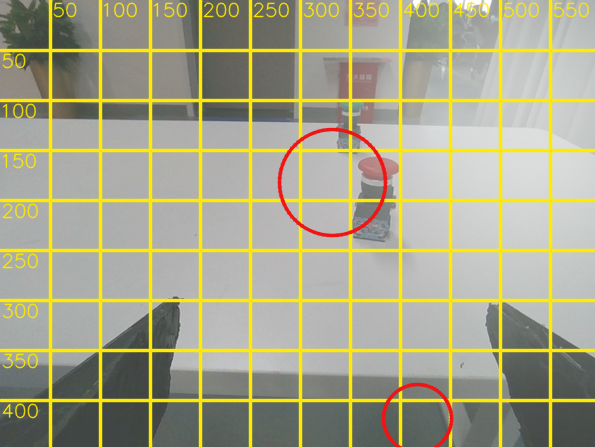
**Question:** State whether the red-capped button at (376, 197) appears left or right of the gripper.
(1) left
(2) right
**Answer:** (2) right

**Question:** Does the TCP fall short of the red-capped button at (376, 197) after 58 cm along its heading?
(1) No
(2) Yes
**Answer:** (1) No

